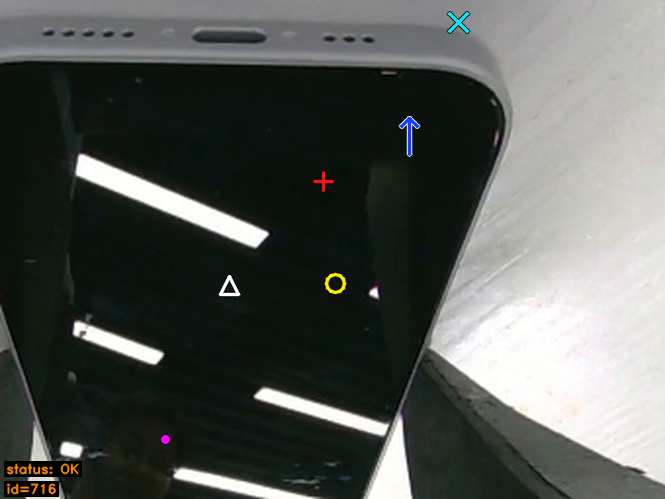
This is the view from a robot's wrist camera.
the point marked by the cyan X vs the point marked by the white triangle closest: the point marked by the cyan X
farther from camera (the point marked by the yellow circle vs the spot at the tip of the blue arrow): the point marked by the yellow circle
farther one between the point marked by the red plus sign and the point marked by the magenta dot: the point marked by the magenta dot
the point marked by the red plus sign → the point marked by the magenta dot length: 7.2 centimetres
